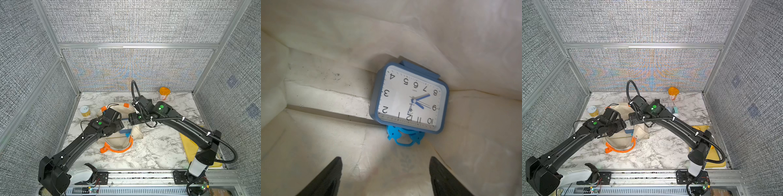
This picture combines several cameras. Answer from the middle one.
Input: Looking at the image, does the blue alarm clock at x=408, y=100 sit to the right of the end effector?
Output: yes
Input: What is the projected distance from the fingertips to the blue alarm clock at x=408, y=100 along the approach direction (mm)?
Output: 115 millimetres
